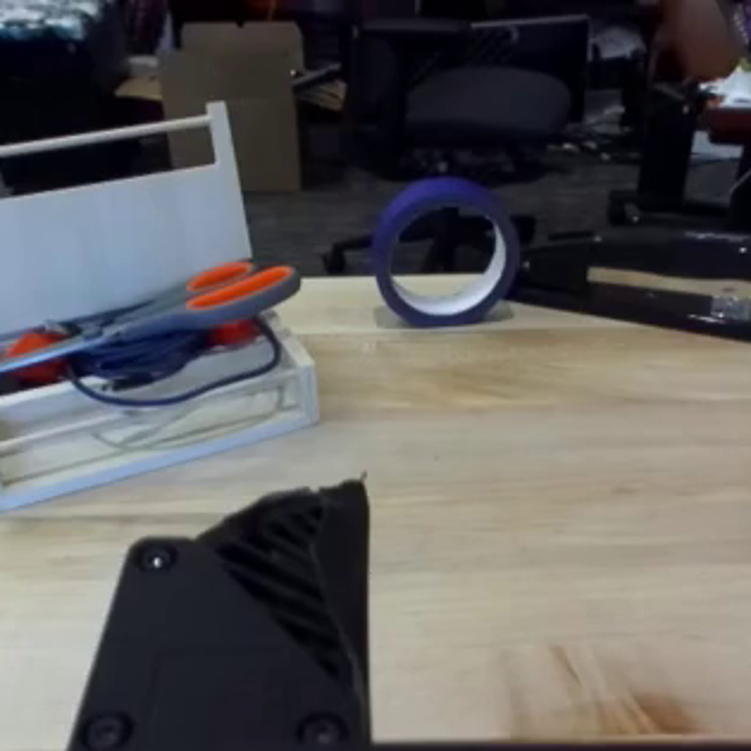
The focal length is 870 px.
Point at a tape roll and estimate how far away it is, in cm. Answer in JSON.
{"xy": [432, 311], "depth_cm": 59.4}
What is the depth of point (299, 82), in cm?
313.6
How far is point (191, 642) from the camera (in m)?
0.117
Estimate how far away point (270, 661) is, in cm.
11.3
